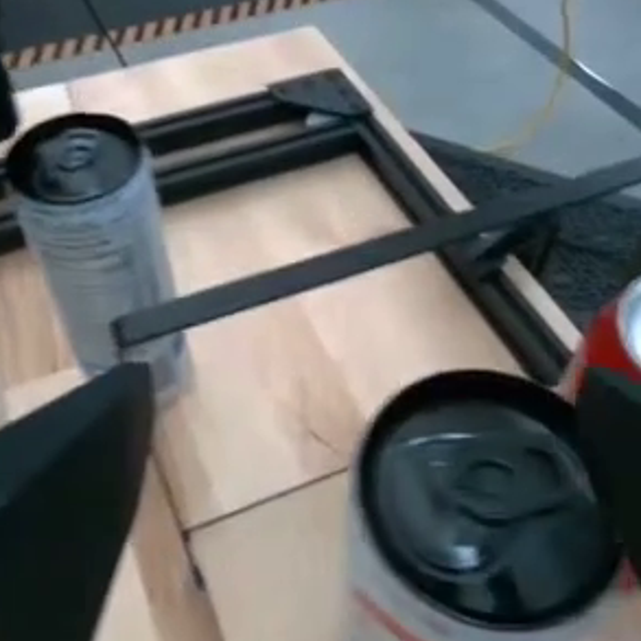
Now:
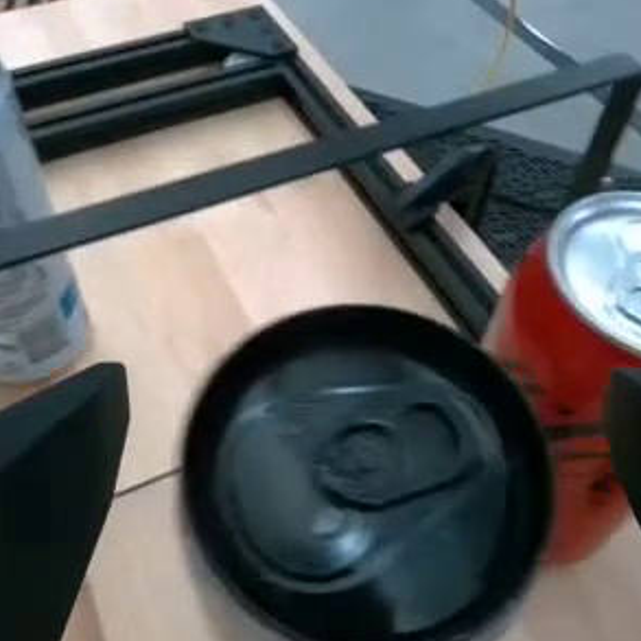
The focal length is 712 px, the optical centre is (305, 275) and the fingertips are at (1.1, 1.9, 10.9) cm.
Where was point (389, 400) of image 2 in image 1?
[507, 444]
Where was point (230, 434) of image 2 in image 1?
[385, 464]
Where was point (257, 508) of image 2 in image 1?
[410, 519]
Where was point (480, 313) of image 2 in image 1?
[544, 358]
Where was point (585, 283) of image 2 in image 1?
out of view
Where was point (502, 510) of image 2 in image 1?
[592, 529]
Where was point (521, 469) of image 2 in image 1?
[605, 499]
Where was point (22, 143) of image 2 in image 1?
[156, 211]
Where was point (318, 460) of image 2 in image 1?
[455, 486]
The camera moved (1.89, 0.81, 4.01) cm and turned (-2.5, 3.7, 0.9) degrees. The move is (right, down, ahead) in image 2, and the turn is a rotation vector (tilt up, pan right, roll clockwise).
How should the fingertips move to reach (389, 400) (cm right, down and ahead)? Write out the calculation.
Match in image 1: (507, 444)
Lens distortion: small
Without the rotation = (507, 444) rotated by (2.5, -3.7, -0.9) degrees = (459, 406)
Parallax in x = 459 - 389 = 70 px
Pixels from centre = 459 - 305 = 154 px
Depth = (focal length × move right - pixels from centre × move ahead) / parallax = (712 × 1.89 - 154 × 4.01) / 70 = (1345.68 - 617.54) / 70 = 728.14 / 70 = 10.4 cm
Right of the camera = (x - centre x) × depth / focal length = (389 - 305) × 10.4 / 712 = 1.2 cm
Down from the camera = (y - centre y) × depth / focal length = (400 - 275) × 10.4 / 712 = 1.8 cm
From the fingertips = (right, down, depth) - fingertips = (1.2, 1.8, 10.4) - (1.1, 1.9, 10.9) = (0.1, -0.1, -0.5) cm
If I closed now, would that point be between the fingertips? yes
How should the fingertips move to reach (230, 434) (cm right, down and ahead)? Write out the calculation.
Match in image 1: (385, 464)
Lens distortion: small
Without the rotation = (385, 464) rotated by (2.5, -3.7, -0.9) degrees = (341, 429)
Parallax in x = 341 - 230 = 111 px
Pixels from centre = 341 - 305 = 36 px
Depth = (focal length × move right - pixels from centre × move ahead) / parallax = (712 × 1.89 - 36 × 4.01) / 111 = (1345.68 - 144.36) / 111 = 1201.32 / 111 = 10.8 cm
Right of the camera = (x - centre x) × depth / focal length = (230 - 305) × 10.8 / 712 = -1.1 cm
Down from the camera = (y - centre y) × depth / focal length = (434 - 275) × 10.8 / 712 = 2.4 cm
From the fingertips = (right, down, depth) - fingertips = (-1.1, 2.4, 10.8) - (1.1, 1.9, 10.9) = (-2.2, 0.5, -0.1) cm
If I closed now, would that point be between the fingertips? maybe
